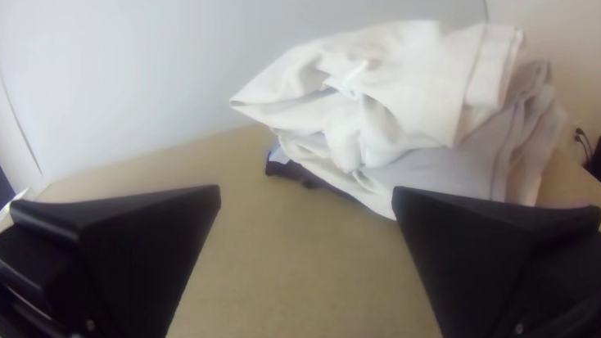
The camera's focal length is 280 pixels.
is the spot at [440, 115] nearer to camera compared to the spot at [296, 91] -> yep
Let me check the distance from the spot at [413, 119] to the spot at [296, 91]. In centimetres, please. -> 11.9
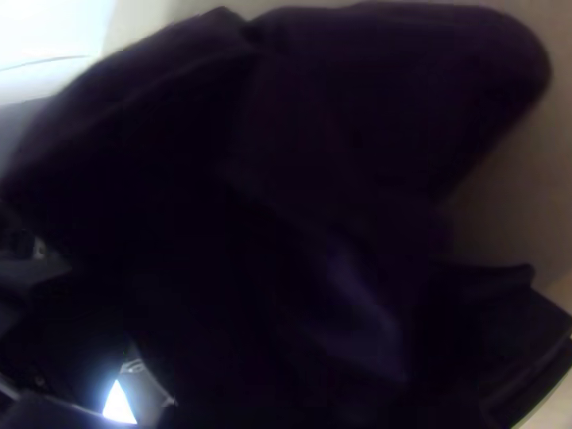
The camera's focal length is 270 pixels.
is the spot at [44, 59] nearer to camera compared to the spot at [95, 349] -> nope
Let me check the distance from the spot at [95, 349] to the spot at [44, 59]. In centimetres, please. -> 121.5
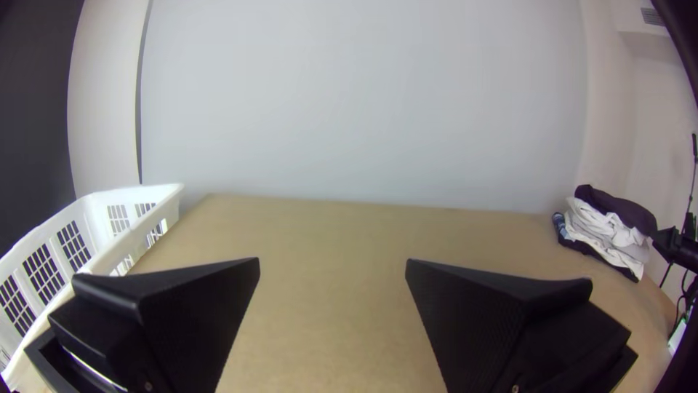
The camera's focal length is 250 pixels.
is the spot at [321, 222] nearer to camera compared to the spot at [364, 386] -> nope
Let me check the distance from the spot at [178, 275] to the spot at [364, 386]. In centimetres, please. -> 18.7
